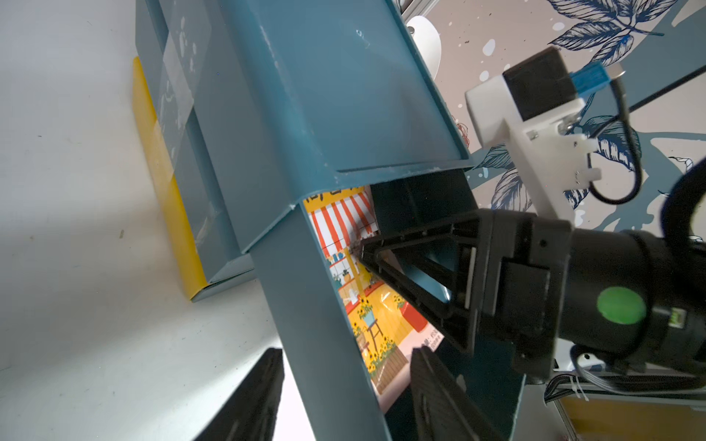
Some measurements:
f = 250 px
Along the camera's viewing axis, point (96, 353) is 190 mm out.
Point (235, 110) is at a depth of 107 mm.
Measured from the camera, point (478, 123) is 131 mm away.
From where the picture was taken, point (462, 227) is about 133 mm away.
